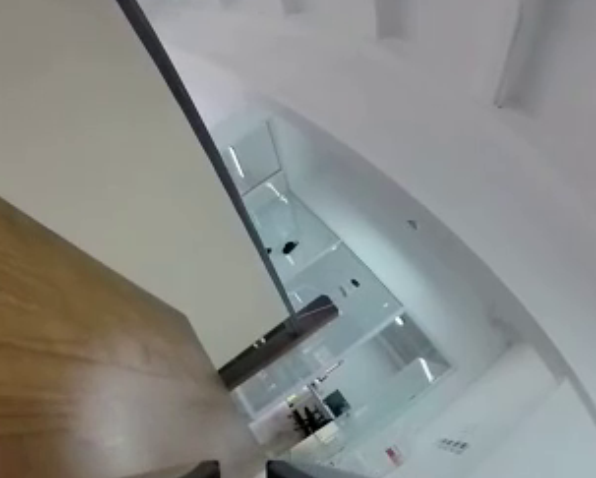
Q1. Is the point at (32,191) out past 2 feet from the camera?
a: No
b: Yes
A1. a: No

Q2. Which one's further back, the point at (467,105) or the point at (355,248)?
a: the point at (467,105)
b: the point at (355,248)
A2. b: the point at (355,248)

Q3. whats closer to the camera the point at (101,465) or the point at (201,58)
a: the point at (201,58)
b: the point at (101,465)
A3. b: the point at (101,465)

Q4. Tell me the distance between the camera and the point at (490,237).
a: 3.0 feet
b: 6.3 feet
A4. b: 6.3 feet

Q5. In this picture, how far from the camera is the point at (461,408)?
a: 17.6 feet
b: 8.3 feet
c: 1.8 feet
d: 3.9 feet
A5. b: 8.3 feet

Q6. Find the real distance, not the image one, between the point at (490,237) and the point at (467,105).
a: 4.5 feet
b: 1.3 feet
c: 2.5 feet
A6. a: 4.5 feet

